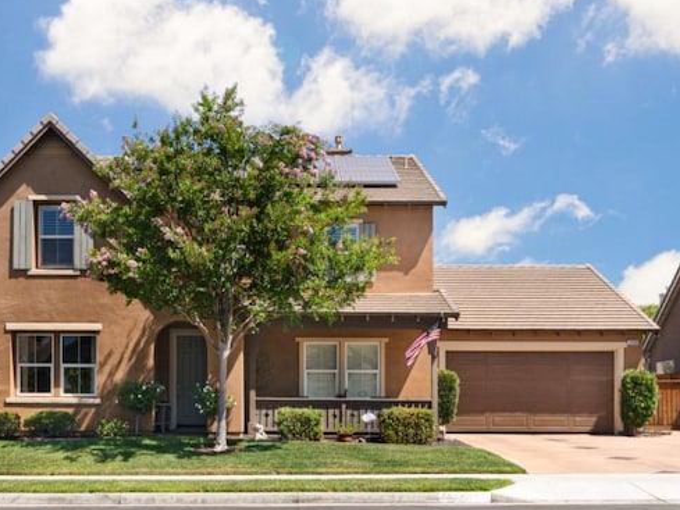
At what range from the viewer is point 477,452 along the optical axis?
1849 cm

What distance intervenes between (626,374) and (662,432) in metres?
2.22

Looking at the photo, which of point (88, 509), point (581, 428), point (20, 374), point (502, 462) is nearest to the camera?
point (88, 509)

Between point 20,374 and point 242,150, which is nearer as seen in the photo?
point 242,150

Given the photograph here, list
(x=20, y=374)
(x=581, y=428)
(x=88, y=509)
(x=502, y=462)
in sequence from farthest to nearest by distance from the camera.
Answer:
(x=581, y=428)
(x=20, y=374)
(x=502, y=462)
(x=88, y=509)

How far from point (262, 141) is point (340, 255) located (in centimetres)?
279

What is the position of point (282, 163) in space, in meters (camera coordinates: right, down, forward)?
(-1.15, -1.85, 17.97)

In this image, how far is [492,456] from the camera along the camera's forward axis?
1783cm

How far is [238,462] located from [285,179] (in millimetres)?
5594

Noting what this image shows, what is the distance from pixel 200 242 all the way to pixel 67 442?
5386 mm

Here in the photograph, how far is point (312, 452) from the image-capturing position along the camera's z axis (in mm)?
18087

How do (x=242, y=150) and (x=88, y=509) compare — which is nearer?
(x=88, y=509)

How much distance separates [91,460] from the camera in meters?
16.9

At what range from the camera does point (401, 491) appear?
1405 centimetres

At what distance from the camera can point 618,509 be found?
13.0 m

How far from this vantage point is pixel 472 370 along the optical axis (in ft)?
85.9

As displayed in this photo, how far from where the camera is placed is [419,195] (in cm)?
2374

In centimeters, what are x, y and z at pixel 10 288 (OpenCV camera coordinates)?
(-817, 83, 2183)

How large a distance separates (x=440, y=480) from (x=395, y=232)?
9.59 meters

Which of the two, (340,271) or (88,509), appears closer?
(88,509)

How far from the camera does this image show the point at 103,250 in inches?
709

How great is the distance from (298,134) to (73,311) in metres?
7.82

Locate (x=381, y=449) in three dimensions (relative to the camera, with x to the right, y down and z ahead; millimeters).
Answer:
(866, 4052, 18615)
